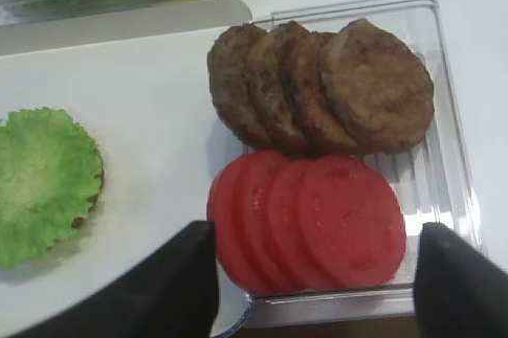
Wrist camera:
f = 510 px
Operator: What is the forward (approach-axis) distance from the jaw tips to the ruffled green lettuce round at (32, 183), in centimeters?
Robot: About 21.8 centimeters.
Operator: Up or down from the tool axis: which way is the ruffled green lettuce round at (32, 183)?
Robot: Down.
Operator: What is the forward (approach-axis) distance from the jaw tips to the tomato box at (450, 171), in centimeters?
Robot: About 21.0 centimeters.
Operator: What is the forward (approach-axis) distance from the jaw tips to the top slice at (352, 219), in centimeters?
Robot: About 16.5 centimeters.
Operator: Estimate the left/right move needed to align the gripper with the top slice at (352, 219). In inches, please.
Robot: Right: 0.9 inches.
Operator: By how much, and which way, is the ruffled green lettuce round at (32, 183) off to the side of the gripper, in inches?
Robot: Left: 7.6 inches.
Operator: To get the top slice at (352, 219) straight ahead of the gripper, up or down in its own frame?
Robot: Down.
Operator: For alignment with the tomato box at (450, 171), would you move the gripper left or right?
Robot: Right.
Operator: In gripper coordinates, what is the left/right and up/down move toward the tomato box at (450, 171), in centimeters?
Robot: Right: 9.1 centimeters; down: 6.9 centimeters.
